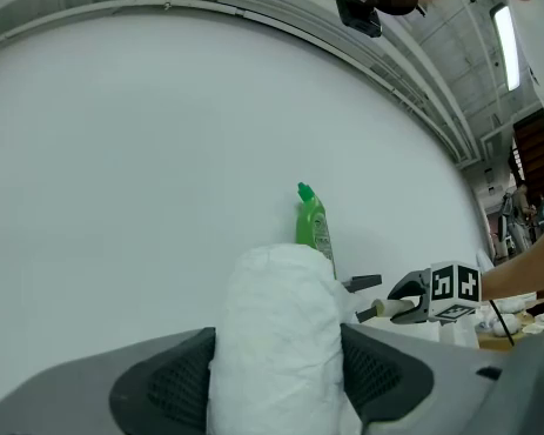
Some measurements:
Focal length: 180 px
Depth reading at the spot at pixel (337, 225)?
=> 45.8 cm.
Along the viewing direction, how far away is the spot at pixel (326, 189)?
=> 48.6 cm.
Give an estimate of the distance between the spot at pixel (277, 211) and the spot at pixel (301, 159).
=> 18.8 cm.
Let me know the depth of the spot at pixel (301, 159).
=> 48.9 cm.
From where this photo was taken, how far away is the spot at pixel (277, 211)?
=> 39.9 cm.
